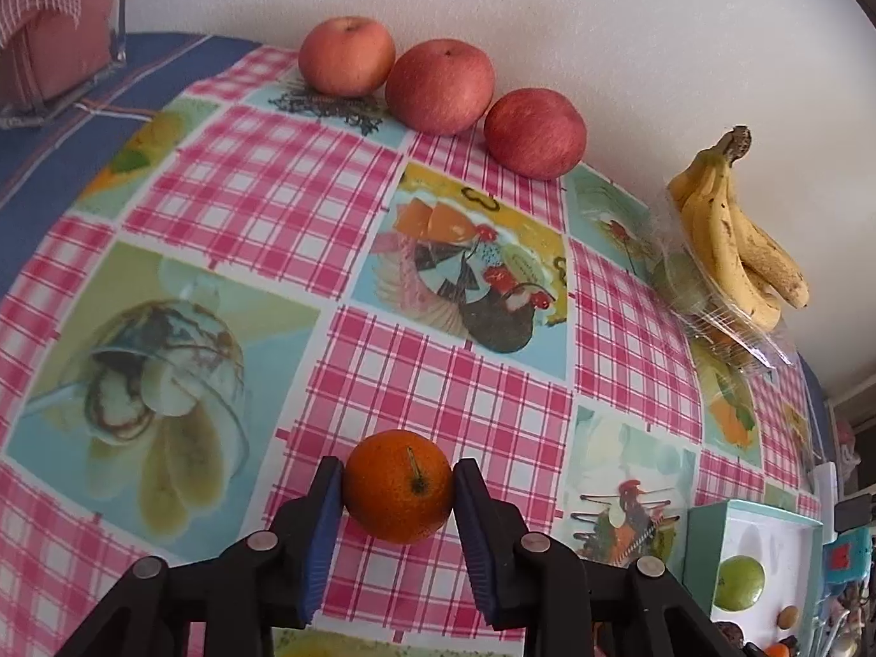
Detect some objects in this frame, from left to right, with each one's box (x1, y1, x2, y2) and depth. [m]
red apple: [298, 16, 395, 97]; 0.207 m
red apple: [385, 39, 495, 135]; 0.208 m
red apple: [485, 88, 587, 180]; 0.218 m
clear plastic container: [648, 189, 798, 371]; 0.212 m

